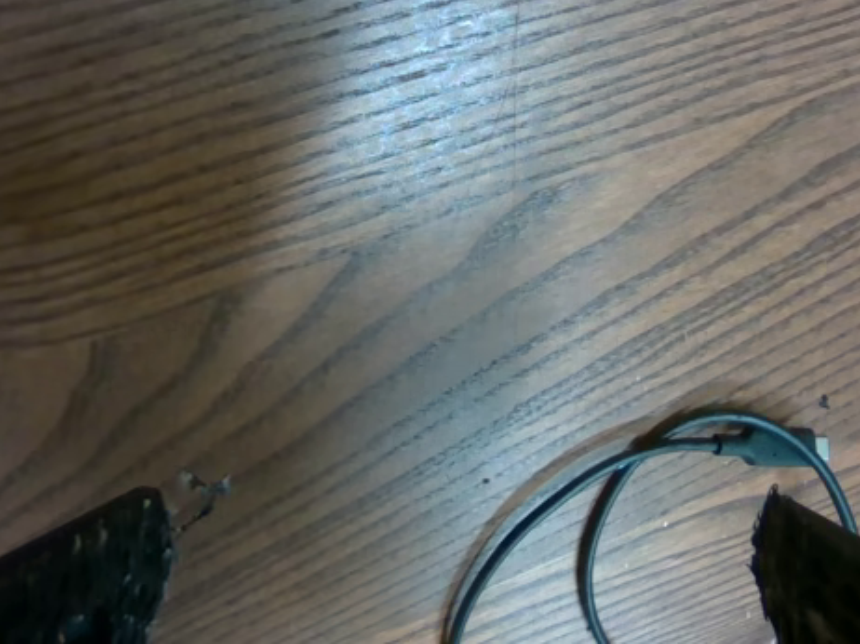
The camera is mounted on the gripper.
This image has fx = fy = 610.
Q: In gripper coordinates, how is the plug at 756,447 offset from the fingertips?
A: right: 9.4 cm; down: 5.5 cm; forward: 8.7 cm
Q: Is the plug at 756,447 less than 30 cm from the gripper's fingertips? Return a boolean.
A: true
